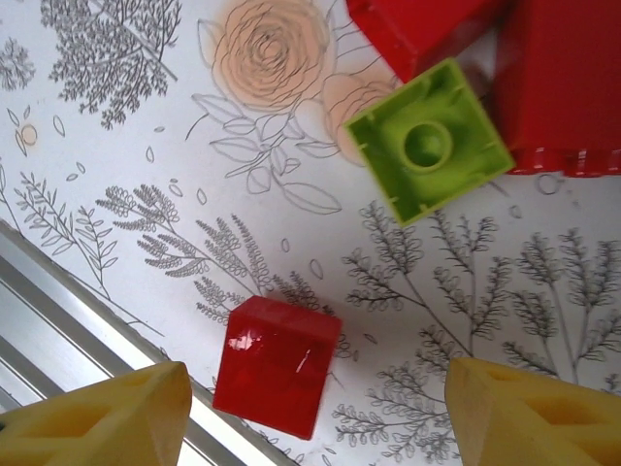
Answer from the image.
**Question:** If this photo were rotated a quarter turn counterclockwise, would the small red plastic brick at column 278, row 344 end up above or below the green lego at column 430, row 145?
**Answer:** below

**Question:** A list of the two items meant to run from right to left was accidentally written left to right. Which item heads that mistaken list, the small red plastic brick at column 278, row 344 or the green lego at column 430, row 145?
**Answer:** the small red plastic brick

